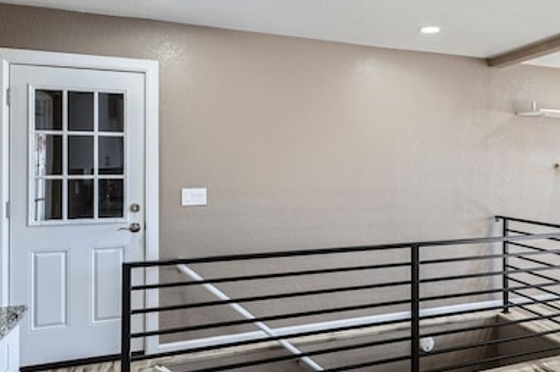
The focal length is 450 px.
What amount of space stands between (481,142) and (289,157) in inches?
75.1

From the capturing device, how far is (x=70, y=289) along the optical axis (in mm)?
3279

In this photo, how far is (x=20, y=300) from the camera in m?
3.22

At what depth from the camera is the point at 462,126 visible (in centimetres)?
399

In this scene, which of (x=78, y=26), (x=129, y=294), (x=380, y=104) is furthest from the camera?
(x=380, y=104)

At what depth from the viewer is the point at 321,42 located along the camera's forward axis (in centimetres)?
362

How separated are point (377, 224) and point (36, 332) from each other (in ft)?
8.47

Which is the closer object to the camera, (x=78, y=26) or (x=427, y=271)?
(x=78, y=26)

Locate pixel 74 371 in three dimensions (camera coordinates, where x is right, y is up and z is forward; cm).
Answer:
(-134, -124, 323)

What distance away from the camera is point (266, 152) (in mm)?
3531

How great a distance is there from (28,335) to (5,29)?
6.57 feet

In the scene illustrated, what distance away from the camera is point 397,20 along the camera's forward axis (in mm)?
3090

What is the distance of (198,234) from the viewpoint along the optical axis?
3.42 metres

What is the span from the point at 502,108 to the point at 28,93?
154 inches

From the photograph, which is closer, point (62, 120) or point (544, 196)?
point (62, 120)

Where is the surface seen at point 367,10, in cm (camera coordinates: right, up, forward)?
(60, 118, 293)

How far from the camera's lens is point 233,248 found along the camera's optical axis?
347 centimetres

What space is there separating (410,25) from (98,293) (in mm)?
2932

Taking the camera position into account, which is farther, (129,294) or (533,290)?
(533,290)

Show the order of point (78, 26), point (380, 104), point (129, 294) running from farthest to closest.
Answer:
point (380, 104) → point (78, 26) → point (129, 294)

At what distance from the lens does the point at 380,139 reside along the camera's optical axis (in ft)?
12.4

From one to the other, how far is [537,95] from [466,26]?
5.35 feet

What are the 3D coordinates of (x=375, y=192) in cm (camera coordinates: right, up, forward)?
(84, -5, 377)
